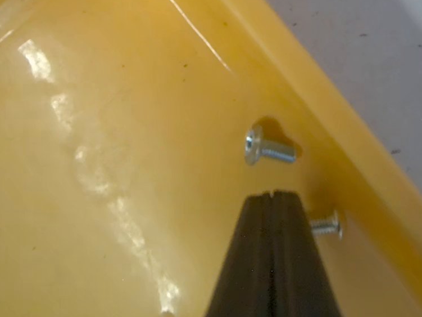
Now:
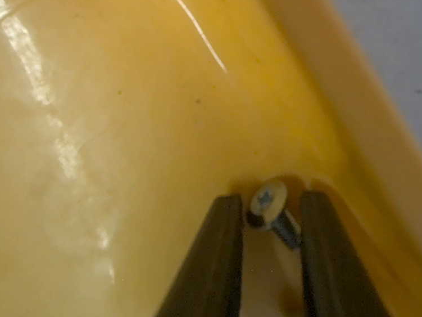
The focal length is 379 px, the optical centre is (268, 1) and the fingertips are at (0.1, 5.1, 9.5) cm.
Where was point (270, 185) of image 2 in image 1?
[253, 128]
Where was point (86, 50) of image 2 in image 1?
[94, 37]
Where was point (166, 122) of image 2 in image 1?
[167, 83]
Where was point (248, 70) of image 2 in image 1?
[219, 35]
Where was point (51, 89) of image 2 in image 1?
[70, 70]
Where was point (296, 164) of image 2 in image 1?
[269, 107]
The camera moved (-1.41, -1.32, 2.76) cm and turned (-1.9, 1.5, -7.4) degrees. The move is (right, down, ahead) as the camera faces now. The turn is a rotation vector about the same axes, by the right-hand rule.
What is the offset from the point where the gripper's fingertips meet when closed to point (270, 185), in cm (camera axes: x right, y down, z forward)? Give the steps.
In image 1: (253, 128)
Lens distortion: small
Corrected for the turn = (253, 128) rotated by (1.9, -1.5, 7.4) degrees = (228, 111)
Parallax in y = 111 - 185 = -74 px
Pixels from centre = 111 - 1 = 110 px
Depth = (focal length × move down - pixels from centre × move ahead) / parallax = (379 × (-1.32) - 110 × 2.76) / (-74) = (-500.28 - 303.6) / (-74) = -803.88 / (-74) = 10.9 cm
Right of the camera ≈ 0.1 cm
Down from the camera ≈ 4.9 cm
Offset = (right, down, depth) - fingertips = (0.1, 4.9, 10.9) - (0.1, 5.1, 9.5) = (0.0, -0.2, 1.4) cm
Is that point where the fingertips would close? maybe
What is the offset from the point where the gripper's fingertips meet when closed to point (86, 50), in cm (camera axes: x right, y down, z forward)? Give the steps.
In image 1: (94, 37)
Lens distortion: small
Corrected for the turn = (94, 37) rotated by (1.9, -1.5, 7.4) degrees = (80, 1)
Parallax in y = 1 - 50 = -49 px
Pixels from centre = 1 - 1 = 0 px
Depth = (focal length × move down - pixels from centre × move ahead) / parallax = (379 × (-1.32) - 0 × 2.76) / (-49) = (-500.28 - 0) / (-49) = -500.28 / (-49) = 10.2 cm
Right of the camera = (x - centre x) × depth / focal length = (86 - 268) × 10.2 / 379 = -4.9 cm
Down from the camera = (y - centre y) × depth / focal length = (50 - 1) × 10.2 / 379 = 1.3 cm
Offset = (right, down, depth) - fingertips = (-4.9, 1.3, 10.2) - (0.1, 5.1, 9.5) = (-5.0, -3.8, 0.7) cm
Is that point where the fingertips would close? no
